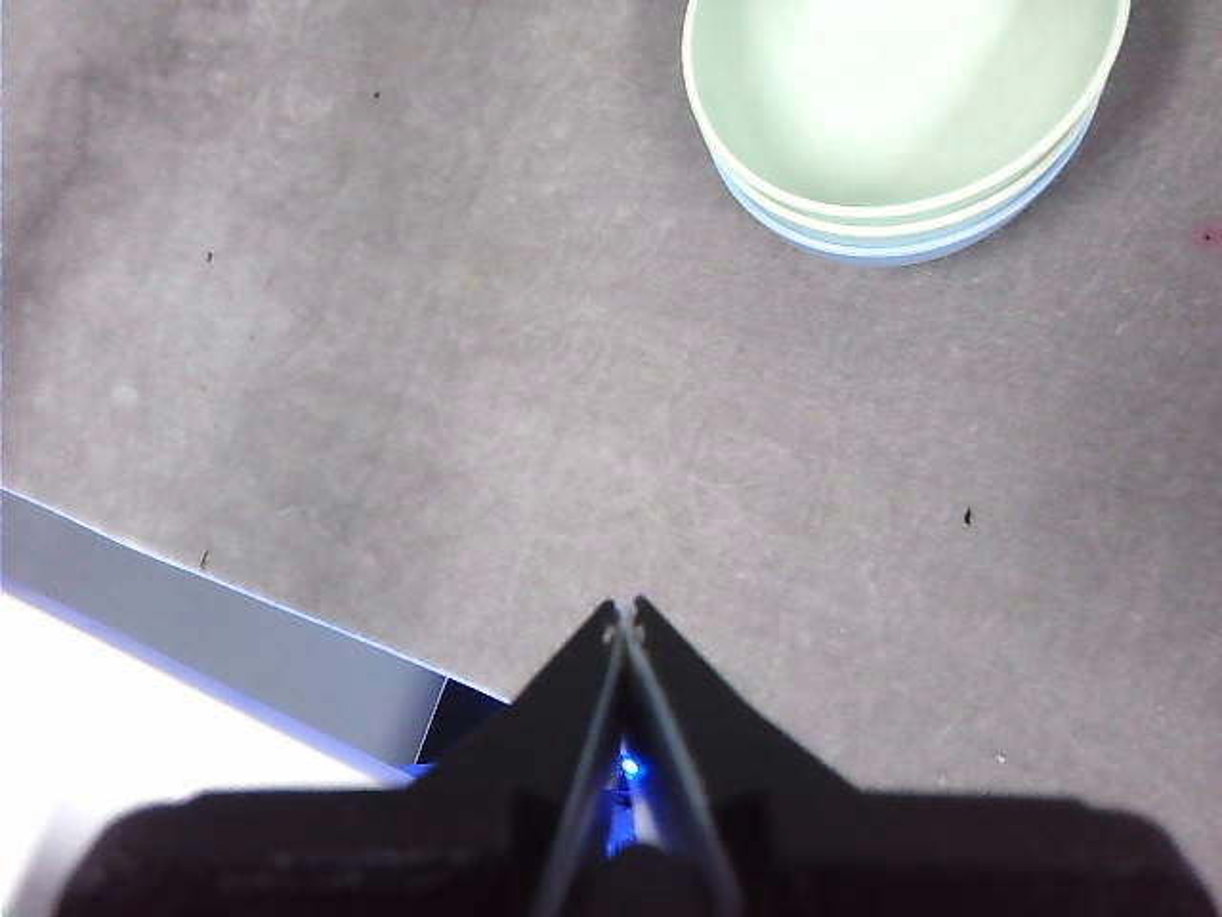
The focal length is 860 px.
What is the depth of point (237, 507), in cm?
41.8
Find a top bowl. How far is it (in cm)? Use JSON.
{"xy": [863, 109], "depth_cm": 35.9}
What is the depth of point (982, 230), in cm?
30.3
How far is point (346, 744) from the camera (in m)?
0.395
